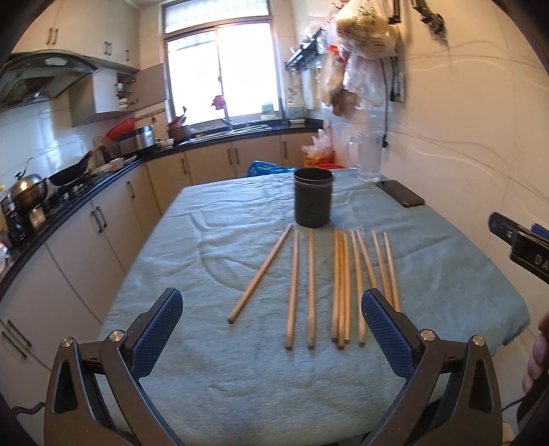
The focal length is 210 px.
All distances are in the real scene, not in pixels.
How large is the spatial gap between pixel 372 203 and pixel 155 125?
210.8 cm

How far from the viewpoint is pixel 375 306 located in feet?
0.291

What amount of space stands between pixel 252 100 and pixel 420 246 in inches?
80.58

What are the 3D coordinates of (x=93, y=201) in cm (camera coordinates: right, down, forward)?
(-92.5, -14.0, 78.7)

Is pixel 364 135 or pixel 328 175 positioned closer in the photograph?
pixel 328 175

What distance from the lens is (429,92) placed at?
0.419 metres

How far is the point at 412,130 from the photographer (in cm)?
57.1

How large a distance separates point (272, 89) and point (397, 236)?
2.021m

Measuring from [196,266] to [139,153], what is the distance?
151.8cm

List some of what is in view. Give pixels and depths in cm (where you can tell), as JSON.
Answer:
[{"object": "dark holder cup", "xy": [313, 197], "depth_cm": 37.3}, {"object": "wooden chopsticks", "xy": [340, 285], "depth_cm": 27.2}, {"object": "kitchen counter", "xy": [79, 192]}, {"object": "blue-green tablecloth", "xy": [213, 247], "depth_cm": 37.5}]

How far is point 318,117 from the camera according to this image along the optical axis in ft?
4.847

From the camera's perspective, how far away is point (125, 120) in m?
1.416

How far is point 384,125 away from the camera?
72.8cm

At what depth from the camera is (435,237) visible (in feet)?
1.091

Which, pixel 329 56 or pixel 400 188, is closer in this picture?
pixel 400 188

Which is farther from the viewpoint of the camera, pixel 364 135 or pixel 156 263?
pixel 364 135

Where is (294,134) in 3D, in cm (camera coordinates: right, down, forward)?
(15.9, -70.6, 146.5)

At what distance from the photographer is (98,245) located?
803 millimetres
